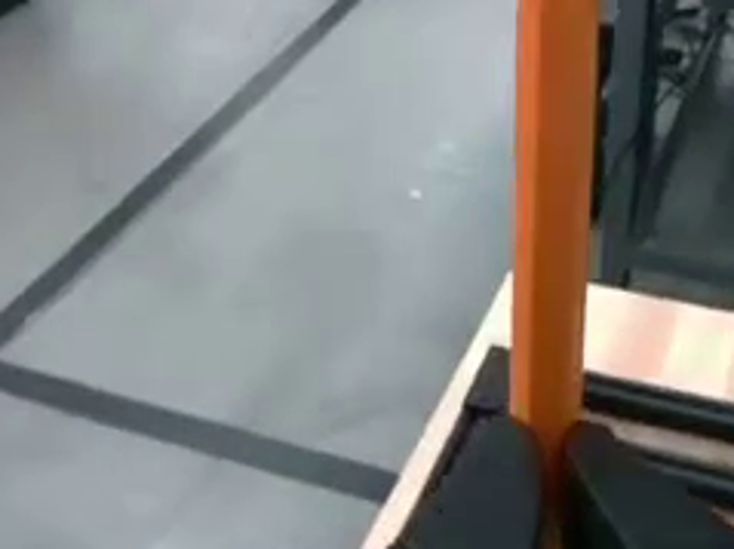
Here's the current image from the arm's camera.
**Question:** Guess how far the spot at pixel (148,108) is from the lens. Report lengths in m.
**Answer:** The camera is 2.933 m from the spot at pixel (148,108).

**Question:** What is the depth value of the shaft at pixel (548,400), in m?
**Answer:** Somewhere near 0.100 m.

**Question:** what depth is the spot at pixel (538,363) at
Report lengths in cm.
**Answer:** Maybe 9.9 cm.

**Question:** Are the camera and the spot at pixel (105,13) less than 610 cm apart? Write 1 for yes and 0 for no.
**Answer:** 1

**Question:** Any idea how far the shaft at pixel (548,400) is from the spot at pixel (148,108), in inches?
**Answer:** Estimated: 115.8 in.

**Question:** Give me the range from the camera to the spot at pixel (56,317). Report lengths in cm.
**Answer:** That's 222.4 cm.

